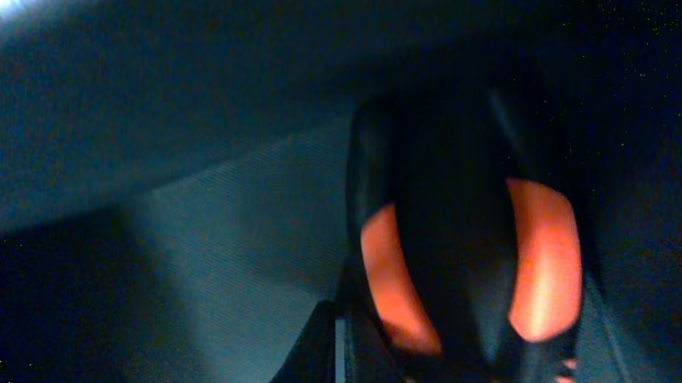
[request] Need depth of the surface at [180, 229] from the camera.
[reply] 10.7 centimetres
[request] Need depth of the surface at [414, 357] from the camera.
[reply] 8.1 centimetres
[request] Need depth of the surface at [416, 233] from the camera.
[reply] 9.3 centimetres
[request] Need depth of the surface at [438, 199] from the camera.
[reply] 9.3 centimetres
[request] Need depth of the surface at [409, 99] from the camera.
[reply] 9.0 centimetres
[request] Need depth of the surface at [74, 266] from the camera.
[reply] 11.1 centimetres
